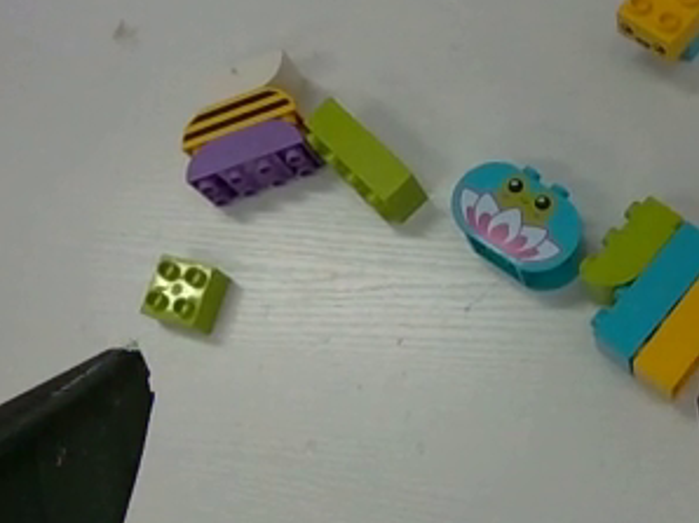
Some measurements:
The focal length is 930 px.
Relative to the camera, point column 329, row 167 is deeper than point column 646, row 486 by 95 millimetres.
The actual distance between point column 646, row 486 and point column 690, row 416 is close to 35 millimetres.
In camera coordinates, point column 423, row 52 has a depth of 482 millimetres.
From the camera's viewpoint, the closer of point column 655, row 442 and point column 69, row 301 is point column 655, row 442.
The range from the camera to point column 690, row 416 is 385 millimetres.
